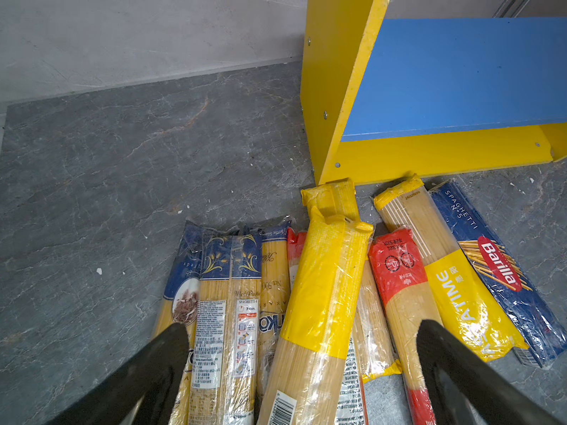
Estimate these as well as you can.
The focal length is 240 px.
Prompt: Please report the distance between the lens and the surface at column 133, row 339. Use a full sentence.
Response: The distance from the camera to the surface at column 133, row 339 is 13.5 in.

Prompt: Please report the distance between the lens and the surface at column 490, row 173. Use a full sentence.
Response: The distance from the camera to the surface at column 490, row 173 is 16.8 in.

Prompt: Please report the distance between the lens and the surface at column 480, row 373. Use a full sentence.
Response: The distance from the camera to the surface at column 480, row 373 is 2.5 in.

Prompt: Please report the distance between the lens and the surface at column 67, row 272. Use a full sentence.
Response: The distance from the camera to the surface at column 67, row 272 is 14.6 in.

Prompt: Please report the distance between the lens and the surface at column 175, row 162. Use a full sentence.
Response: The distance from the camera to the surface at column 175, row 162 is 16.9 in.

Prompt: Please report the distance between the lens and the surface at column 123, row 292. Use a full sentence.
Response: The distance from the camera to the surface at column 123, row 292 is 14.3 in.

